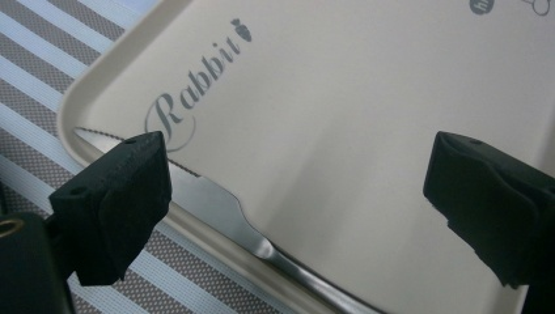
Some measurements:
Operator: How far away from the viewer does the spot at (117, 190) sit? Tell me briefly.
Robot: It's roughly 6.6 cm from the lens.
Operator: Is a knife visible?
Robot: Yes.
